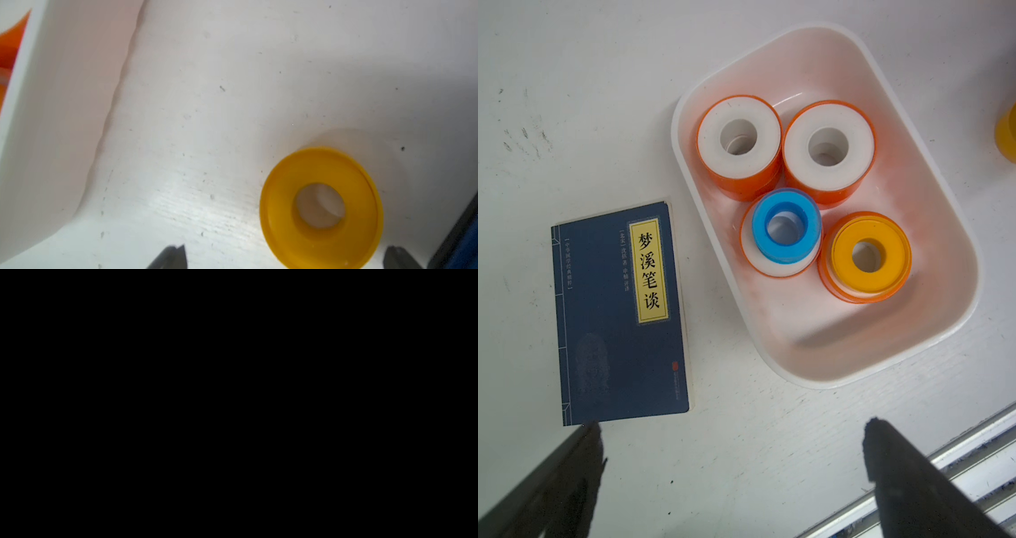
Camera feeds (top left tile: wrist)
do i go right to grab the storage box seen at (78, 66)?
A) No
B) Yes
A
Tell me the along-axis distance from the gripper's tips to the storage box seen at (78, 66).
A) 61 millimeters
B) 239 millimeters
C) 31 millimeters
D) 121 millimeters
A
